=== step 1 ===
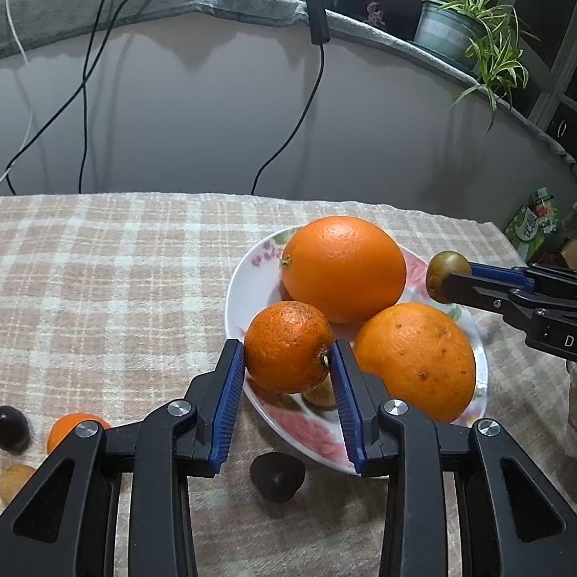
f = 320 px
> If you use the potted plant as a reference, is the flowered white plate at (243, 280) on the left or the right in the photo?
left
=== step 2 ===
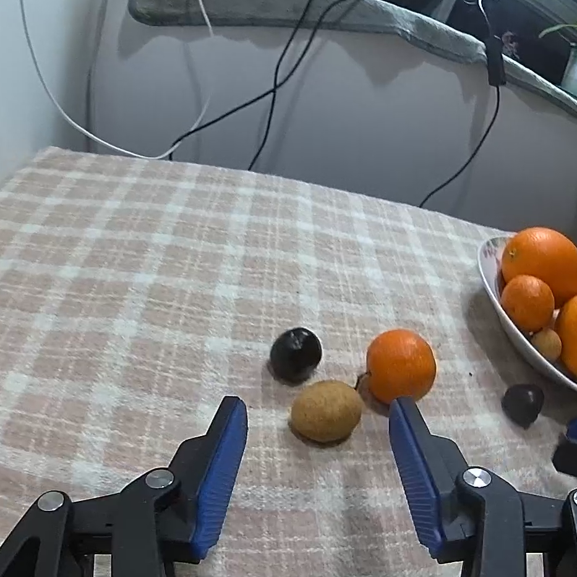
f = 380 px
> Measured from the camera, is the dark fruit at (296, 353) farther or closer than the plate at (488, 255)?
closer
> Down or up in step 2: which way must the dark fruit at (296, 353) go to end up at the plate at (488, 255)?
up
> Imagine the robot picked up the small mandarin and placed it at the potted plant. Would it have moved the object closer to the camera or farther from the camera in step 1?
farther
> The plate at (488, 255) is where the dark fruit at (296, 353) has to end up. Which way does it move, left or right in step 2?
right
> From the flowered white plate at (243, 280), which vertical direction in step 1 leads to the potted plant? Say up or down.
up
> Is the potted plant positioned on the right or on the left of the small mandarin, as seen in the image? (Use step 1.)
right
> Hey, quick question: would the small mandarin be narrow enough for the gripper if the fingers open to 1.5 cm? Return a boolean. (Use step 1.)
false
